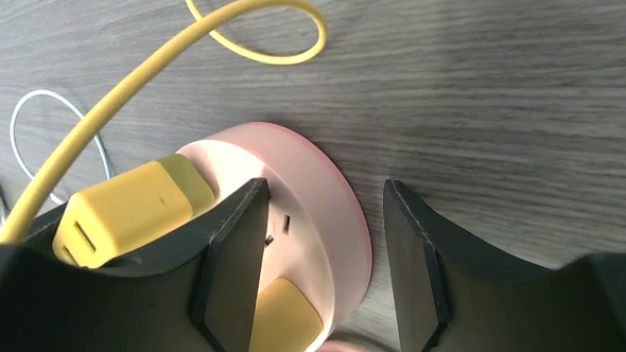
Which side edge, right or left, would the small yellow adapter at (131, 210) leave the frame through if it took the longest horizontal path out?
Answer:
right
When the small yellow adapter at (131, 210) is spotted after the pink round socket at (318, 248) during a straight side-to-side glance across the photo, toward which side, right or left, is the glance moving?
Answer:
left
